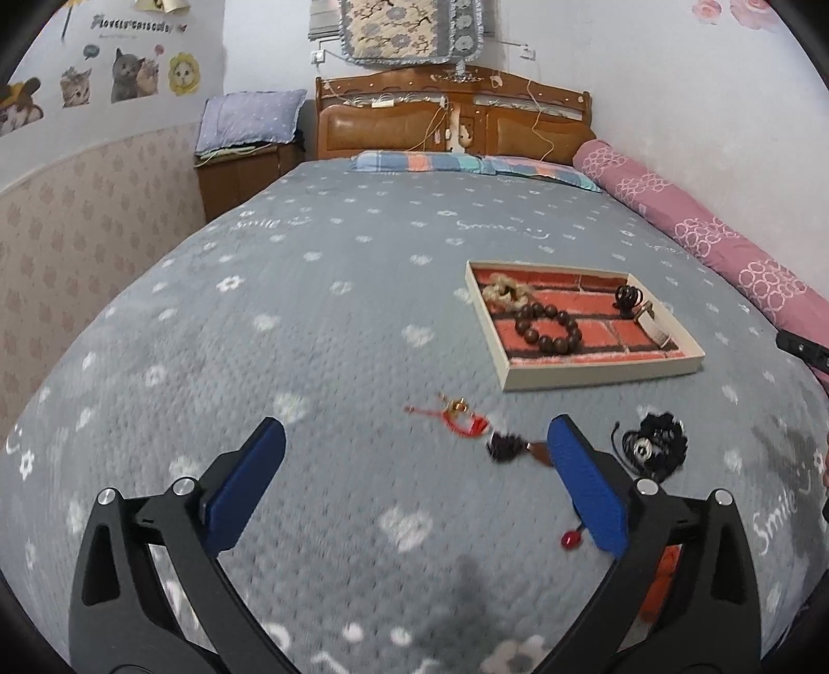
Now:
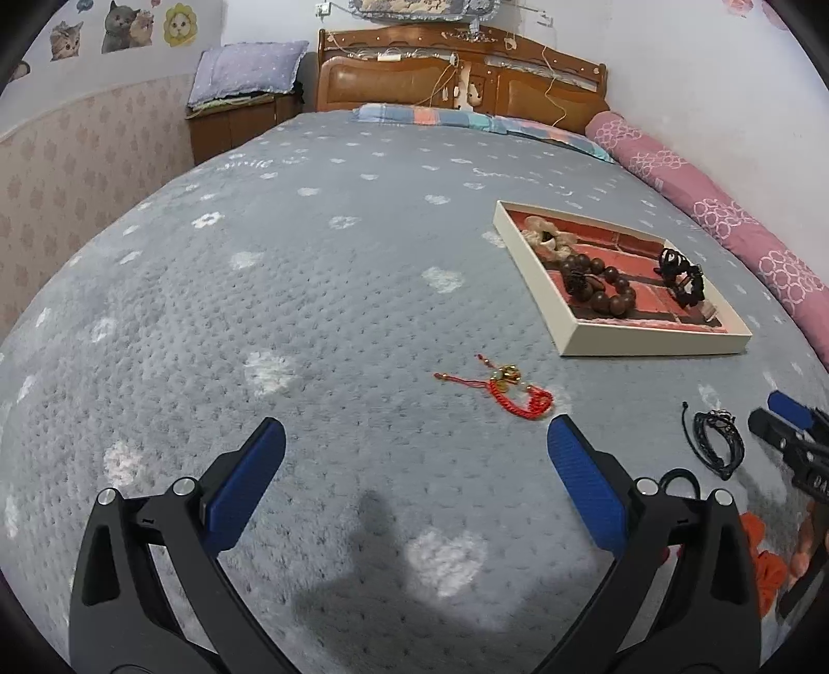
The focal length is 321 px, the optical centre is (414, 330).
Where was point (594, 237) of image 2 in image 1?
[557, 282]
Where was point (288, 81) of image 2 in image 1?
[289, 131]
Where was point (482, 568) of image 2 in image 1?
[429, 534]
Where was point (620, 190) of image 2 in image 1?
[600, 223]
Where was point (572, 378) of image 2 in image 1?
[510, 407]
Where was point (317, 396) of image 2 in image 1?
[324, 423]
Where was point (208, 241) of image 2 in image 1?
[233, 304]
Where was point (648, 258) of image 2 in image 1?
[609, 294]
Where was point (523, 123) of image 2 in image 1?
[511, 160]
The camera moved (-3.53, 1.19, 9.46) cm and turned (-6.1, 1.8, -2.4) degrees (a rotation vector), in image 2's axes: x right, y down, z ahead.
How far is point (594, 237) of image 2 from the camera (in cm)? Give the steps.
Same point in image 1: (557, 282)
Lens distortion: too large to triangulate
Depth by eye ≈ 41.1 cm
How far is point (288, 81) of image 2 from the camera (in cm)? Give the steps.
Same point in image 1: (289, 131)
Lens distortion: too large to triangulate
Depth by eye ≈ 121.2 cm
